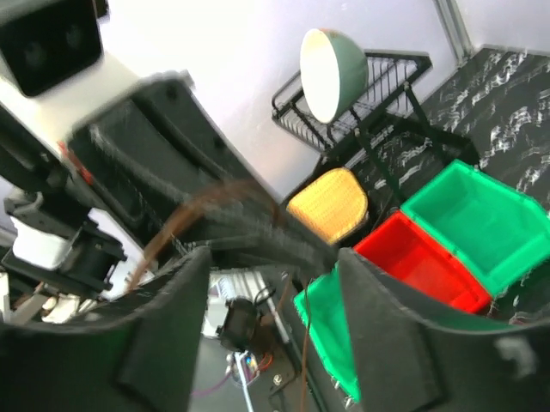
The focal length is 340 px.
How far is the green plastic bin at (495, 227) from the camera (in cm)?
47.9
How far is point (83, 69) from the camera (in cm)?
16.8
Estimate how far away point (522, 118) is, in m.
0.604
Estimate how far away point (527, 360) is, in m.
0.039
